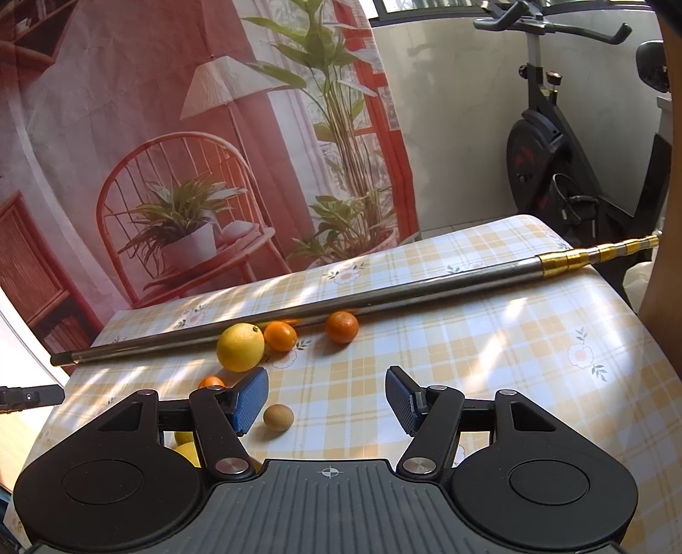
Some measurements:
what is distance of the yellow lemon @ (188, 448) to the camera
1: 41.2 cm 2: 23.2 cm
2: 23.2 cm
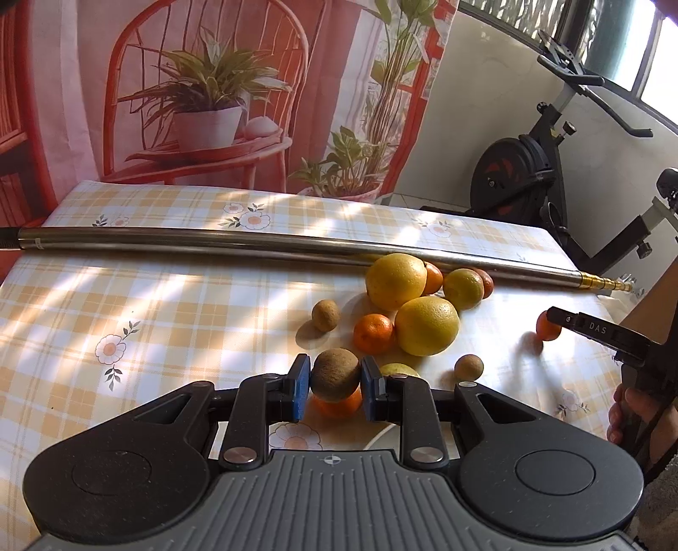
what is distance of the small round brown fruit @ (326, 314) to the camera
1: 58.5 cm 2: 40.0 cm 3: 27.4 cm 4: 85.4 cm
3: 27.4 cm
